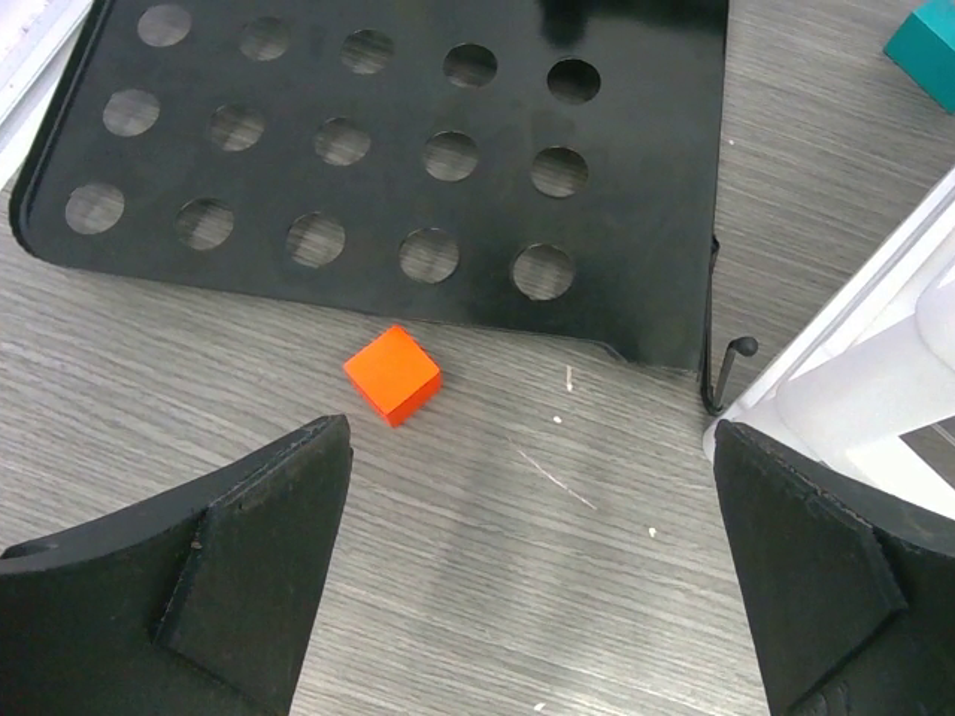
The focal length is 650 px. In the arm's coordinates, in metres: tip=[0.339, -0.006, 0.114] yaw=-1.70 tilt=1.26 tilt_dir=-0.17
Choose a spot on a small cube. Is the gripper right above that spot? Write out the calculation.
Small cube: pixel (394, 373)
Going straight down, the gripper lands at: (501, 509)
Gap right in the image ~ -0.041 m
Gap up in the image ~ 0.042 m
Image right, in the arm's axes = (cos(yaw), sin(yaw)) = (cos(-1.70), sin(-1.70)) = (-0.129, -0.992)
Image up, in the arm's axes = (-sin(yaw), cos(yaw)) = (0.992, -0.129)
Move = gap right * image right + gap up * image up = -0.041 * (-0.129, -0.992) + 0.042 * (0.992, -0.129) = (0.047, 0.035) m
Target = tip + move = (0.339, -0.006) + (0.047, 0.035) = (0.386, 0.029) m
Length of the move = sqrt(0.047**2 + 0.035**2) = 0.059 m
Lined up (within 0.02 m)? 0.059 >= 0.02, so no
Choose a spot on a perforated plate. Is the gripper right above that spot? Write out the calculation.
Perforated plate: pixel (288, 142)
Going straight down, the gripper lands at: (501, 509)
Gap right in the image ~ -0.095 m
Gap up in the image ~ 0.149 m
Image right, in the arm's axes = (cos(yaw), sin(yaw)) = (cos(-1.70), sin(-1.70)) = (-0.129, -0.992)
Image up, in the arm's axes = (-sin(yaw), cos(yaw)) = (0.992, -0.129)
Move = gap right * image right + gap up * image up = -0.095 * (-0.129, -0.992) + 0.149 * (0.992, -0.129) = (0.160, 0.075) m
Target = tip + move = (0.339, -0.006) + (0.160, 0.075) = (0.499, 0.069) m
Length of the move = sqrt(0.160**2 + 0.075**2) = 0.177 m
Lined up (within 0.02 m)? 0.177 >= 0.02, so no
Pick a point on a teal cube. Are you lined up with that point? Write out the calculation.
Teal cube: pixel (943, 48)
Going straight down, the gripper lands at: (501, 509)
Gap right in the image ~ 0.206 m
Gap up in the image ~ 0.217 m
Image right, in the arm's axes = (cos(yaw), sin(yaw)) = (cos(-1.70), sin(-1.70)) = (-0.129, -0.992)
Image up, in the arm's axes = (-sin(yaw), cos(yaw)) = (0.992, -0.129)
Move = gap right * image right + gap up * image up = 0.206 * (-0.129, -0.992) + 0.217 * (0.992, -0.129) = (0.189, -0.232) m
Target = tip + move = (0.339, -0.006) + (0.189, -0.232) = (0.528, -0.238) m
Length of the move = sqrt(0.189**2 + (-0.232)**2) = 0.299 m
Lined up (within 0.02 m)? 0.299 >= 0.02, so no
